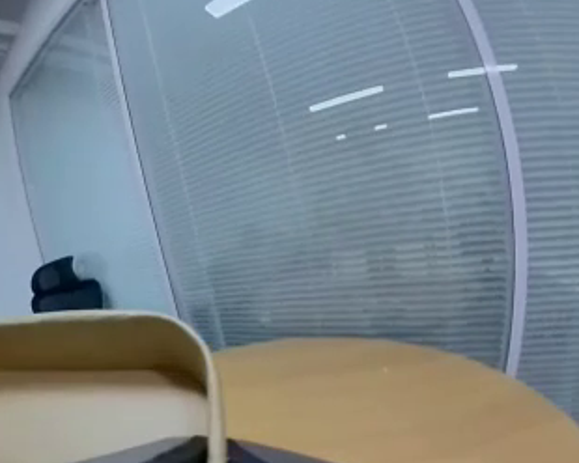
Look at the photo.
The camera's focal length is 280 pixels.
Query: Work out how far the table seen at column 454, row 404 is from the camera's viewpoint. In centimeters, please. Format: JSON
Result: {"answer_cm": 42.4}
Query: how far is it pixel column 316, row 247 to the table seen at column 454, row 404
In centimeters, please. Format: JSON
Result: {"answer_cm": 51.2}
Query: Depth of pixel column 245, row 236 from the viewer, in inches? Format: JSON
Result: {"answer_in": 34.8}
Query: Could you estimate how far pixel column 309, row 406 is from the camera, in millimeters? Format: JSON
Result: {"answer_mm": 478}
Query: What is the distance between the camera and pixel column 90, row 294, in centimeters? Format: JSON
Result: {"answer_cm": 109.7}
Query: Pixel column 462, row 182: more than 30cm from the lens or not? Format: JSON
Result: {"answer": true}
